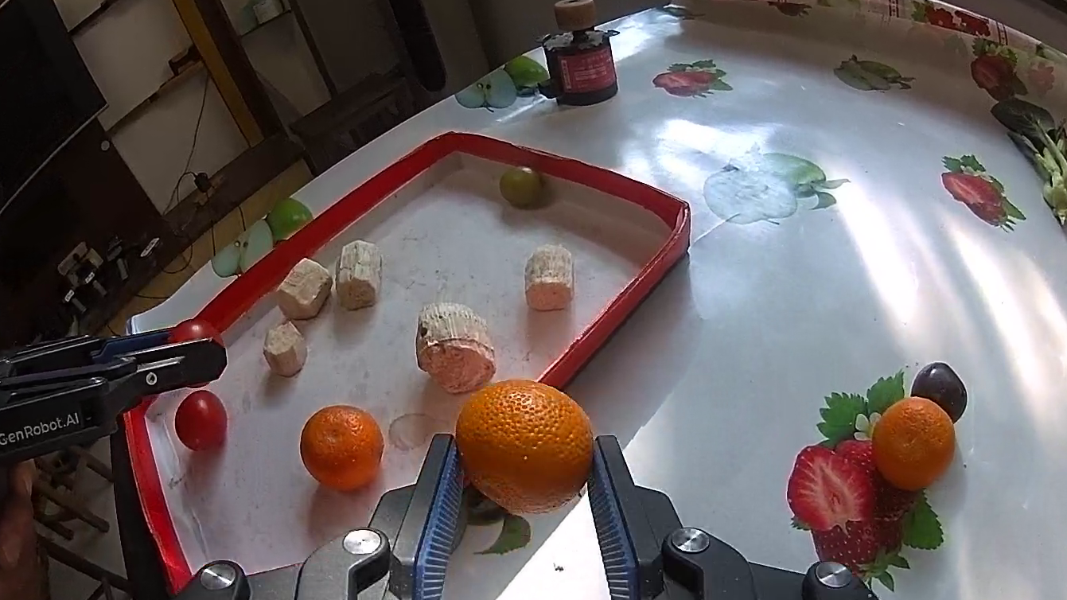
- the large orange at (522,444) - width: 30 mm.
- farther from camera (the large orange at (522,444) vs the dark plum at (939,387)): The dark plum.
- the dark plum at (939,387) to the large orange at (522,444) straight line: 174 mm.
